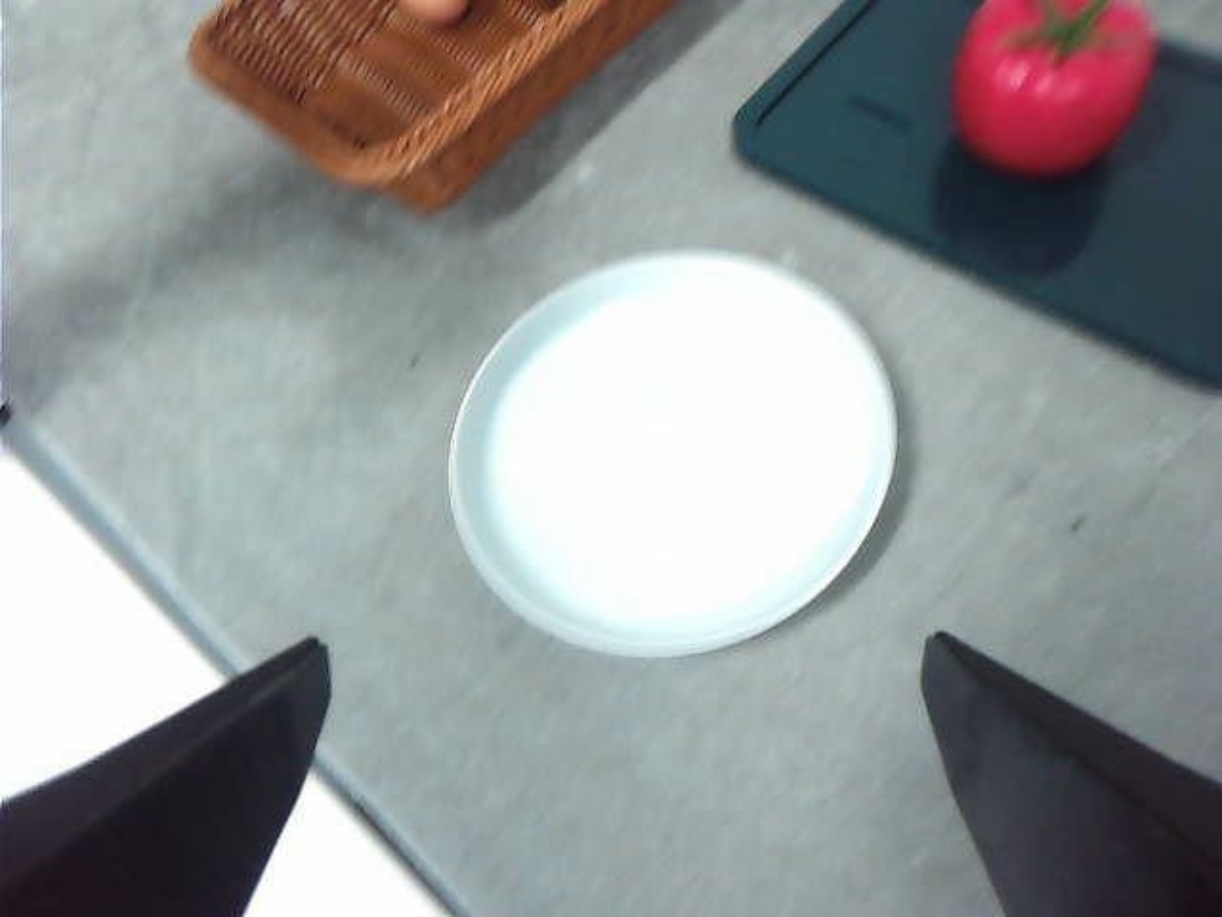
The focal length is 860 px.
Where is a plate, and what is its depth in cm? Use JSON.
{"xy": [671, 451], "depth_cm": 37.1}
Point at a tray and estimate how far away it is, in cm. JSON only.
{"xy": [1127, 230], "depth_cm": 37.3}
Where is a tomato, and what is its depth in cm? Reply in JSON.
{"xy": [1053, 83], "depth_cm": 34.3}
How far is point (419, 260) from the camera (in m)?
0.454
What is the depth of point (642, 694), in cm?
33.3
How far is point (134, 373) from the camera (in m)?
0.459
